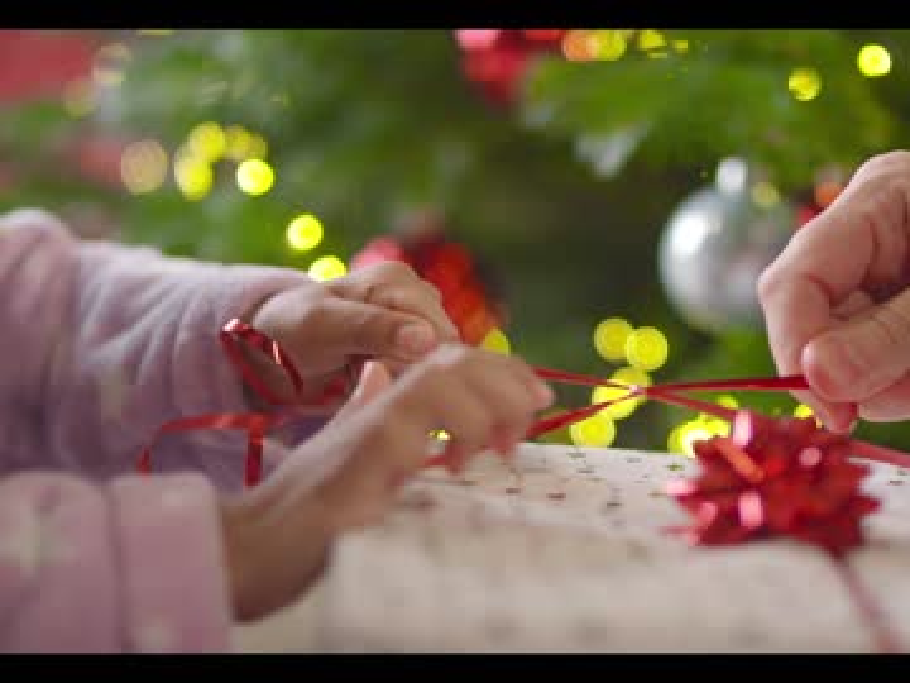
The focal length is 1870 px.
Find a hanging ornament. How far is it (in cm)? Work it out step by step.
Pixel: (724, 249)
Endpoints: (696, 325), (752, 168)
Apparent span = √((752 - 696)² + (325 - 168)²) = 167 px
Actual span ≈ 7.5 cm
Depth = focal length · actual span / apparent span = 1870 · 7.5 / 167 = 84.0 cm
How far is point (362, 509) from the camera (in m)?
0.442
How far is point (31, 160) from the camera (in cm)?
104.4
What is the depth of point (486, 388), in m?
0.462
